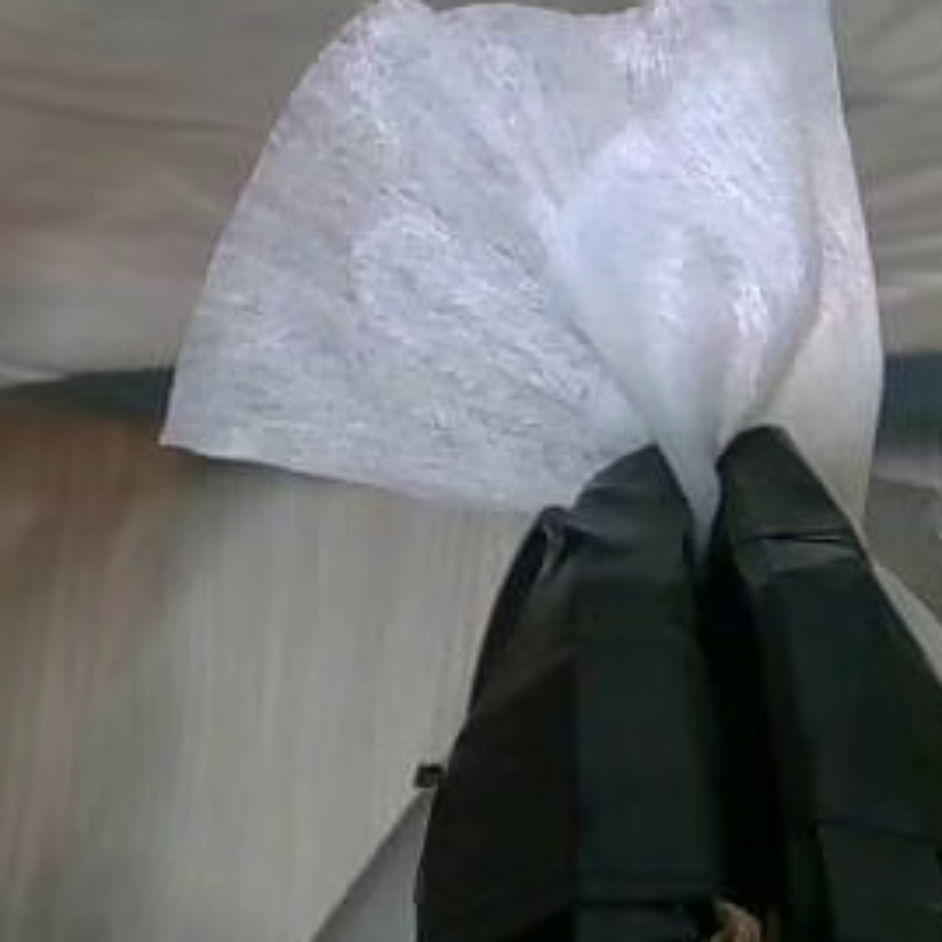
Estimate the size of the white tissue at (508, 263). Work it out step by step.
Real size ≈ 5.7 cm
Endpoints: (207, 278), (865, 247)
Apparent size = √((865 - 207)² + (278 - 247)²) = 659 px
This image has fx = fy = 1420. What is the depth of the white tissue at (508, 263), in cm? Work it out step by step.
Depth = focal length · real size / apparent size = 1420 · 5.7 / 659 = 12.3 cm
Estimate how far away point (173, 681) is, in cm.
56.9
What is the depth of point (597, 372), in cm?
11.1
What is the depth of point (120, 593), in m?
0.58
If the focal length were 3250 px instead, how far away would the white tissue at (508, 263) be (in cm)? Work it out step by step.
Depth = focal length · real size / apparent size = 3250 · 5.7 / 659 = 28.1 cm
